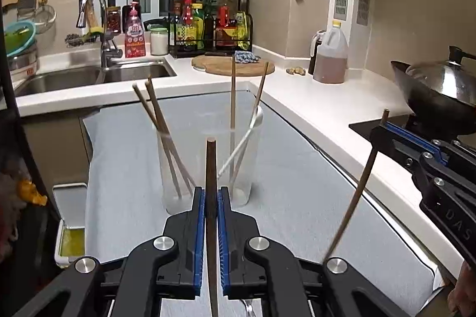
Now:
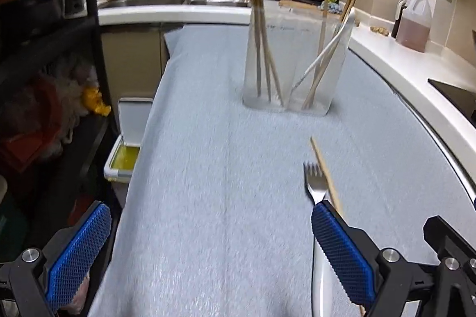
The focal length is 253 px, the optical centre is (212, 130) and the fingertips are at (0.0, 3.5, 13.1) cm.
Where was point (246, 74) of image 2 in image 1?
[162, 179]
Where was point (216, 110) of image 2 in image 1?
[141, 216]
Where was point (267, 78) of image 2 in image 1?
[184, 180]
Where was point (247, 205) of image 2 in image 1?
[187, 315]
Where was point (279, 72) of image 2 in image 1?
[194, 178]
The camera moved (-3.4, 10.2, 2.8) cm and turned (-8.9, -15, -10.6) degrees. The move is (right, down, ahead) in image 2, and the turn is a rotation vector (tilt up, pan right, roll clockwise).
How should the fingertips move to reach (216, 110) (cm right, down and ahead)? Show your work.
Match in image 1: (141, 216)
Lens distortion: too large to triangulate
Depth ≈ 37.5 cm
Right of the camera = (x − centre x) × depth ÷ focal length = (216 − 212) × 37.5 ÷ 253 = 0.6 cm
Down from the camera = (y − centre y) × depth ÷ focal length = (110 − 130) × 37.5 ÷ 253 = -3.0 cm
Offset = (right, down, depth) − fingertips = (0.6, -3.0, 37.5) − (0.0, 3.5, 13.1) = (0.6, -6.5, 24.4) cm
Is that point where the fingertips would close? no
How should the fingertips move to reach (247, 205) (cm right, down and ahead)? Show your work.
Match in image 1: (187, 315)
Lens distortion: too large to triangulate
Depth ≈ 24.0 cm
Right of the camera ≈ 3.4 cm
Down from the camera ≈ 7.4 cm
Offset = (right, down, depth) − fingertips = (3.4, 7.4, 24.0) − (0.0, 3.5, 13.1) = (3.4, 3.9, 10.9) cm
Is that point where the fingertips would close? no
